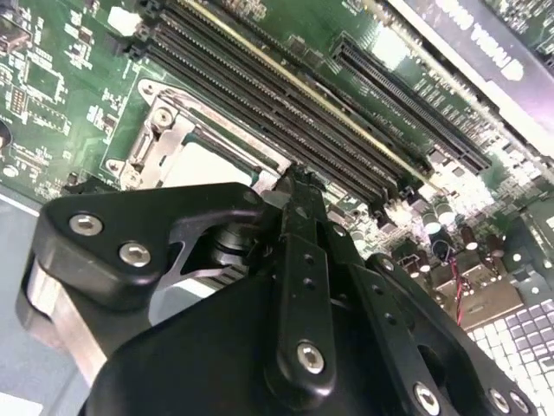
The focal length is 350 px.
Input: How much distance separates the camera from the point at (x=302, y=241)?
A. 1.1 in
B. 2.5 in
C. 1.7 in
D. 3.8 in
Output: D
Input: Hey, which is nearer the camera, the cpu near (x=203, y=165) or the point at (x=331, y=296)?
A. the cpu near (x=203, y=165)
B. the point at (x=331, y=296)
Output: B
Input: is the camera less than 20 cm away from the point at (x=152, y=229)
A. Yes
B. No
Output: A
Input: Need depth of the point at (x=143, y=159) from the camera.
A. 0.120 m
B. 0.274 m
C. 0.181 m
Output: C
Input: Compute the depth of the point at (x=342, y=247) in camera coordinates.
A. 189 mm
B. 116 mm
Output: B
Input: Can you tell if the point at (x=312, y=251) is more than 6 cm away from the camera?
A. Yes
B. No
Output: A
